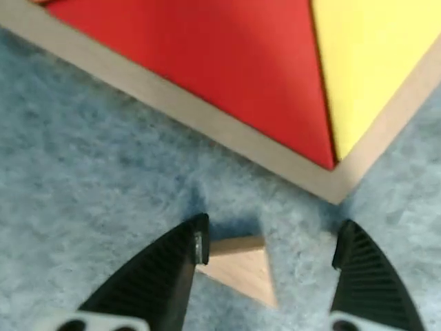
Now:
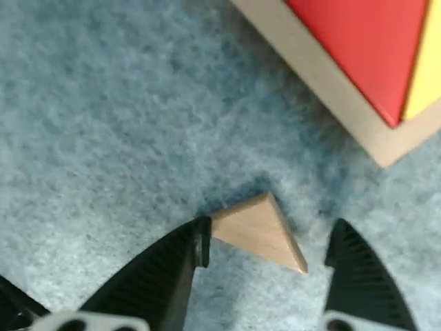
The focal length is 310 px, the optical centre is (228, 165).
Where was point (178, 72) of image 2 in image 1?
[129, 166]
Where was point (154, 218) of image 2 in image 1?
hidden
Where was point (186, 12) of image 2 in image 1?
[120, 118]
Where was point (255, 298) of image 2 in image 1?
out of view
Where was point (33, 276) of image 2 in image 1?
out of view
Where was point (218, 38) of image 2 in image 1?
[154, 131]
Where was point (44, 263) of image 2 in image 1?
out of view
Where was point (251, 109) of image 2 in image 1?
[202, 180]
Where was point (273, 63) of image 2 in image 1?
[208, 138]
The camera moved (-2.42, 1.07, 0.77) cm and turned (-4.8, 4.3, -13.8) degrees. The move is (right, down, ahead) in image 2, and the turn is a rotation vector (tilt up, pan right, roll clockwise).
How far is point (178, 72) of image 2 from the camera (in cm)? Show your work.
Same point in image 1: (129, 166)
Lens distortion: small
Without the rotation = (129, 166) rotated by (4.8, -4.3, 13.8) degrees = (108, 113)
Shift in x = 108 − 178 = -70 px
Pixels from centre = 108 − 228 = -120 px
Depth = (focal length × move right − pixels from centre × move ahead) ÷ shift = (310 × (-2.42) − (-120) × 0.77) ÷ (-70) = (-750.2 − (-92.4)) ÷ (-70) = -657.8 ÷ (-70) = 9.4 cm
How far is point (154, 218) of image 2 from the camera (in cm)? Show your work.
Same point in image 1: hidden, so can't triangulate
Estimated depth ≈ 12.3 cm
